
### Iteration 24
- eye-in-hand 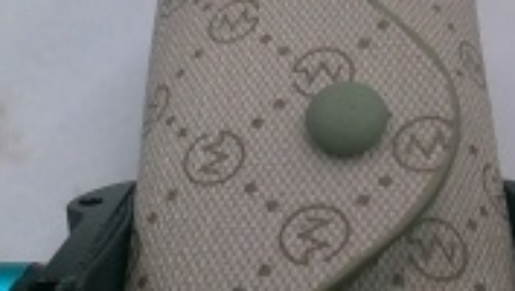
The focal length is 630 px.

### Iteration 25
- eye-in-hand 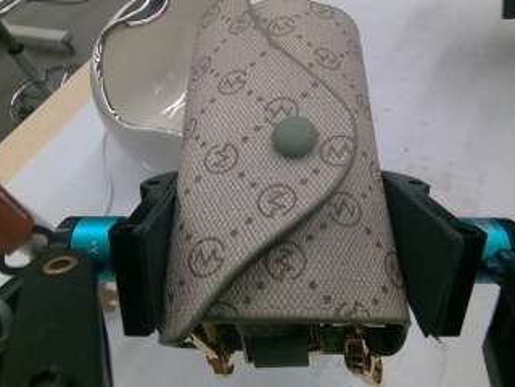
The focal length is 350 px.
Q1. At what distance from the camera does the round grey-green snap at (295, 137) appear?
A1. About 0.08 m

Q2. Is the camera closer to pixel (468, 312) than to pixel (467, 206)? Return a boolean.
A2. True

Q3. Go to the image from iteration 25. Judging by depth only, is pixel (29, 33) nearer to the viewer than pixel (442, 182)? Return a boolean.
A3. False

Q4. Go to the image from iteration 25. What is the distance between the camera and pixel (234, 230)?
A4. About 0.07 m

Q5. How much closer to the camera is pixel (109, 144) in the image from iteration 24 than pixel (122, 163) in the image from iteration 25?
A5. 0.14 m

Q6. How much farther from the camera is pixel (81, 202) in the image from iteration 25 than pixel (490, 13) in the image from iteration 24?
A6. 0.12 m

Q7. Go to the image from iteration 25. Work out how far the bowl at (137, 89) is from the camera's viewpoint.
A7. About 0.25 m

